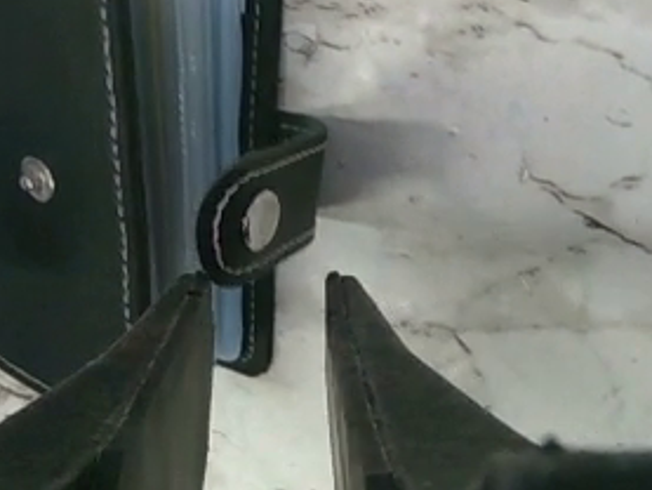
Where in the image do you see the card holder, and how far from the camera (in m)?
(43,159), 0.175 m

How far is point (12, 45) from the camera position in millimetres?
170

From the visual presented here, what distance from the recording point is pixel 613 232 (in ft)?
0.539

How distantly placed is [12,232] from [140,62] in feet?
0.173

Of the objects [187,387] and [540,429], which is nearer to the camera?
[187,387]

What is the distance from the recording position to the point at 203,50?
0.165 metres

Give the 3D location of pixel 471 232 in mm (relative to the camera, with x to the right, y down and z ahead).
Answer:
(28, -3, 177)

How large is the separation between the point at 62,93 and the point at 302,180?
0.152ft

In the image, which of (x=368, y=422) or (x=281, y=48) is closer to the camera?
(x=368, y=422)

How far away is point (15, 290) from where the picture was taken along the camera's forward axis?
0.198 m

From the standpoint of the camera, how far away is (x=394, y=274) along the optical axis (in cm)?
18.8

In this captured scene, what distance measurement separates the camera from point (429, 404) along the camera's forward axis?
93mm

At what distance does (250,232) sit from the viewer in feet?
0.511

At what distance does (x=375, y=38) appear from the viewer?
169 mm

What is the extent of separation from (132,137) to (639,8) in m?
0.087

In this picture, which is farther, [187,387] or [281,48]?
[281,48]

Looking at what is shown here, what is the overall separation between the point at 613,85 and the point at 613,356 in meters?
0.052

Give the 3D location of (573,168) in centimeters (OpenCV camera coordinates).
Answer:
(4.3, -1.4, 16.3)
